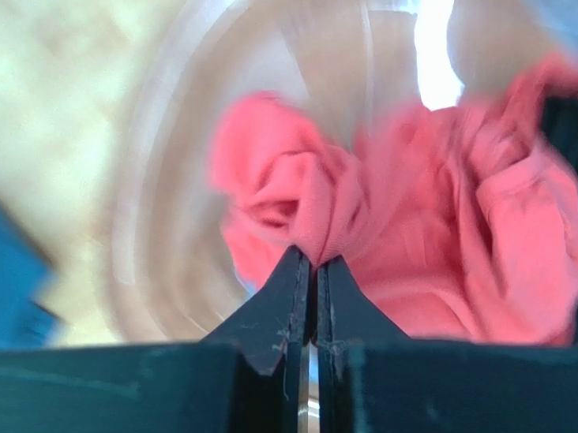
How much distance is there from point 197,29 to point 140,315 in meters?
0.266

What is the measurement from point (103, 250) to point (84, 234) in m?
0.025

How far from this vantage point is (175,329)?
13.66 inches

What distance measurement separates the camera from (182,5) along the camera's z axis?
18.45 inches

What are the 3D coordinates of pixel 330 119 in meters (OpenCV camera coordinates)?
(0.035, -0.081, 0.420)

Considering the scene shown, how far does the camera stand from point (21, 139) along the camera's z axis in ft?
1.619

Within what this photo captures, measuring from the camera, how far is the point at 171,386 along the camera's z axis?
34 mm

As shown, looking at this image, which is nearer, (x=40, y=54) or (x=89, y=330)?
(x=89, y=330)

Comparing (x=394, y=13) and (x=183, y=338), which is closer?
(x=183, y=338)

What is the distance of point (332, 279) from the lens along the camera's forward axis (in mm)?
114

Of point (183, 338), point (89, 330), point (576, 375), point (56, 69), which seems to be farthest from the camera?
point (56, 69)

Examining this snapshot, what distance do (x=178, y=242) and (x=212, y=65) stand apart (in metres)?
0.132

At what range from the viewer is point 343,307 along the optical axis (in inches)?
3.79

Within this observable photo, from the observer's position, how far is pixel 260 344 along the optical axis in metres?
0.080

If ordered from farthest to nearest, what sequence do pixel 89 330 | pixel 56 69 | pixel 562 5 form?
pixel 56 69, pixel 89 330, pixel 562 5

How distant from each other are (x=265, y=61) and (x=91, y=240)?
0.728 feet

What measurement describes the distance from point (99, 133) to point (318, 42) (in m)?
0.217

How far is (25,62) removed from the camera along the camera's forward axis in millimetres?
502

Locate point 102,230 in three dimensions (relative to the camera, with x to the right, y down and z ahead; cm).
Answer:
(-16.5, 1.2, 46.3)

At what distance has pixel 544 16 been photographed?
15.23 inches

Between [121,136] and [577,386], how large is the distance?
47.6cm

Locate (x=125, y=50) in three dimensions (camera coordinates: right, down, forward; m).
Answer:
(-0.152, -0.156, 0.478)

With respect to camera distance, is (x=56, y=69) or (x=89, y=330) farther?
(x=56, y=69)
